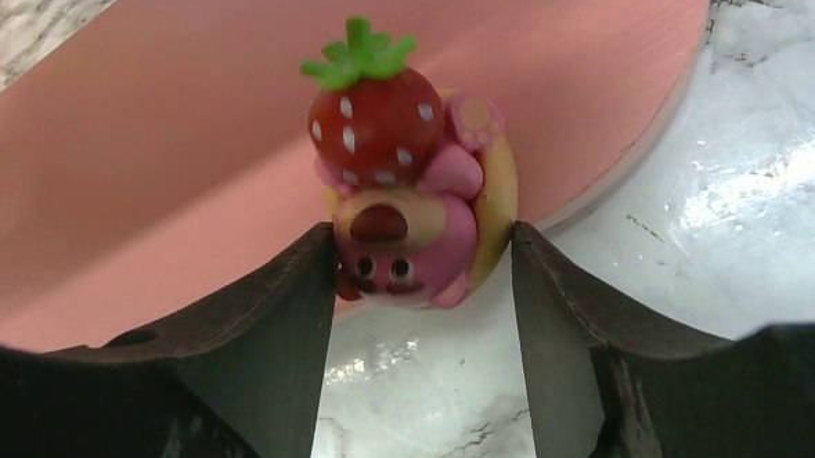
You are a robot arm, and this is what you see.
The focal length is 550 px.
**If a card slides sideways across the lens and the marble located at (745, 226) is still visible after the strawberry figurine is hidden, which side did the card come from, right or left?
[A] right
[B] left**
B

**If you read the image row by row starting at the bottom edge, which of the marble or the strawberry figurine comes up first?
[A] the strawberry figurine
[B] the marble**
B

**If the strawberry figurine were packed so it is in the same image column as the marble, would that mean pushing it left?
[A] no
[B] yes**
A

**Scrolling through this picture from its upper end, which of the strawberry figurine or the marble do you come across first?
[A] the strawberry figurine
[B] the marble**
A

